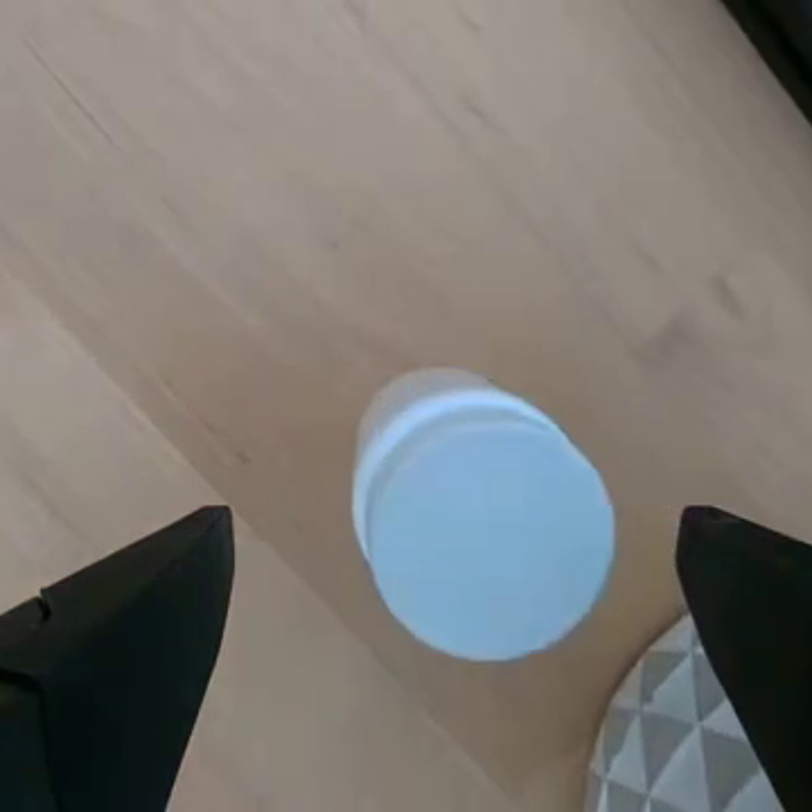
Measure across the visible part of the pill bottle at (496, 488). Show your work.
Real span ~ 3.4 cm
Edge pixels: (384, 601), (558, 428)
Span in pixels = sqrt((558 - 384)**2 + (601 - 428)**2) = 245 px
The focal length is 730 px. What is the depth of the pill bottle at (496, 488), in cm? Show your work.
Distance = focal length * real span / span in pixels = 730 * 3.4 / 245 = 10.1 cm
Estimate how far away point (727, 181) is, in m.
0.163
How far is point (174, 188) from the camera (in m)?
0.162
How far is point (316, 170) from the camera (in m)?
0.162
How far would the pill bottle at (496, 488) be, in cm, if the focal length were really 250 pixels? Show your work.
Distance = focal length * real span / span in pixels = 250 * 3.4 / 245 = 3.5 cm
